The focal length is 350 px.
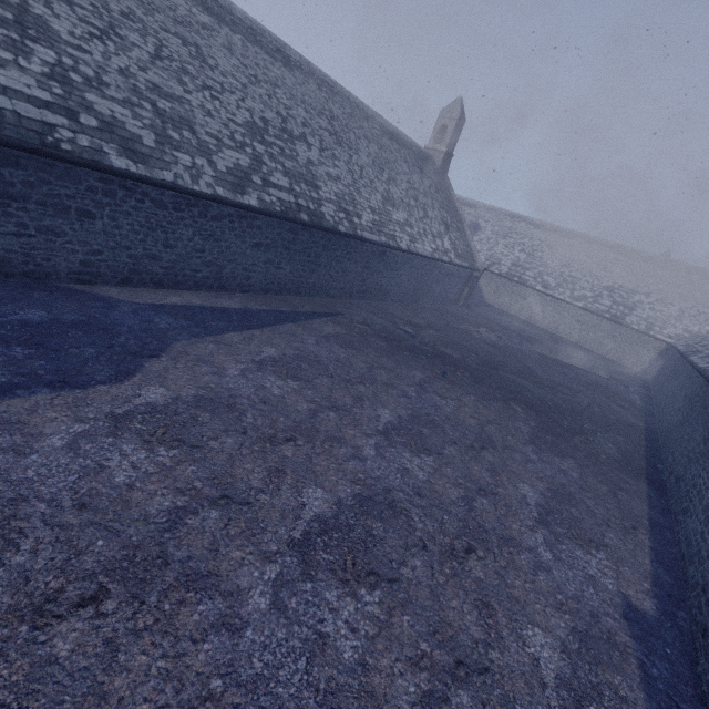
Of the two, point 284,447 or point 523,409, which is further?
point 523,409

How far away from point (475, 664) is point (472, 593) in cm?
86

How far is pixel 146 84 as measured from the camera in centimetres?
945

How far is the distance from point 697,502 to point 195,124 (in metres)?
15.8

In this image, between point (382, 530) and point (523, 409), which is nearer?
point (382, 530)

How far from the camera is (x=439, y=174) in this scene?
26.0 metres

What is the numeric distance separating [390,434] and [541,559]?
328cm

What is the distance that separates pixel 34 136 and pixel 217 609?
9.10 metres

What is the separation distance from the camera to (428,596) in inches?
175

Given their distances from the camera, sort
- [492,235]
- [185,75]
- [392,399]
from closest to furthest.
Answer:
[392,399], [185,75], [492,235]

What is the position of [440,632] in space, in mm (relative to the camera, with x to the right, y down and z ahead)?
(990, 3199, 4086)

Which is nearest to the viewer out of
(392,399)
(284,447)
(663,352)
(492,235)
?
(284,447)

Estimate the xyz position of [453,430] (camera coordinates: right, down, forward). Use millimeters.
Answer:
(2408, 1843, 8609)

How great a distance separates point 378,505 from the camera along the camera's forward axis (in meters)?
5.53

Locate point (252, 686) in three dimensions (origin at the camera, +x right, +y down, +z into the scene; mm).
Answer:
(-894, 2896, 3094)

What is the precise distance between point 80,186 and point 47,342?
3.88 metres

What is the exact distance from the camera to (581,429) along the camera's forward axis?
11.7 m

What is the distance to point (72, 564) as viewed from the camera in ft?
11.3

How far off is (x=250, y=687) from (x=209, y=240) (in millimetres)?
10375

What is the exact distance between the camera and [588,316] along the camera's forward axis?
1171 inches

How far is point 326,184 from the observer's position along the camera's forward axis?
563 inches

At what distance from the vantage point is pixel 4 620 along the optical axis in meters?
2.93
